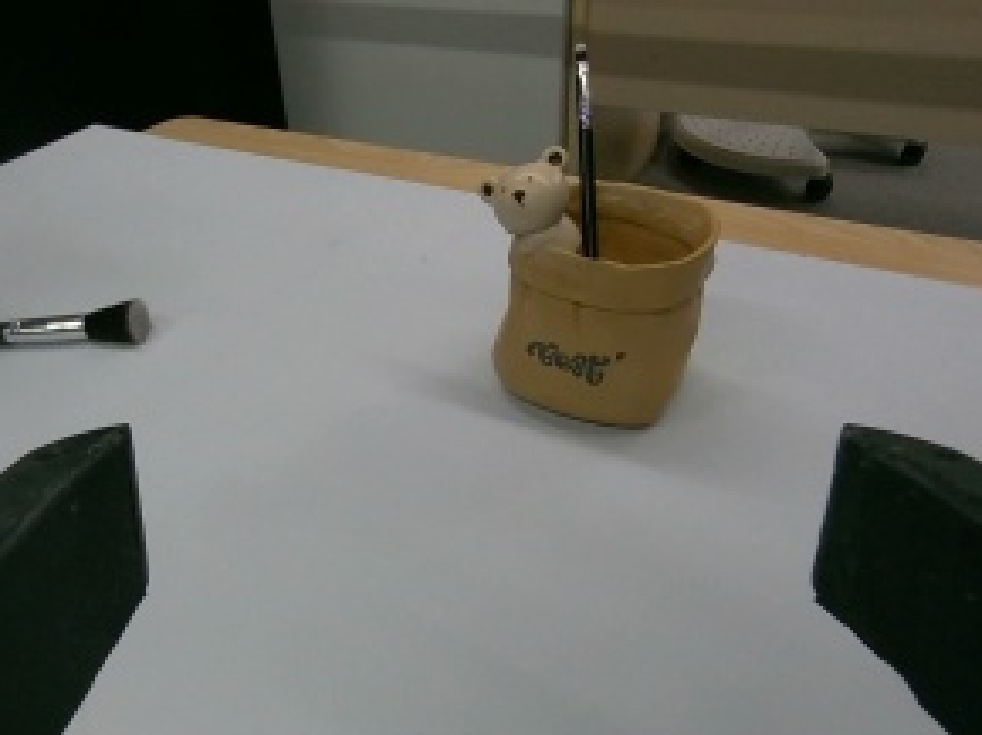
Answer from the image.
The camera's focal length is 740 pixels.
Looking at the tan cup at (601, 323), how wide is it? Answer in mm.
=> about 71 mm
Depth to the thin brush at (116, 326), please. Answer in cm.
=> about 37.6 cm
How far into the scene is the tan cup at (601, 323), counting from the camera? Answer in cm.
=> about 27.1 cm
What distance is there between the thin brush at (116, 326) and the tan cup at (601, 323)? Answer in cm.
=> about 24.5 cm
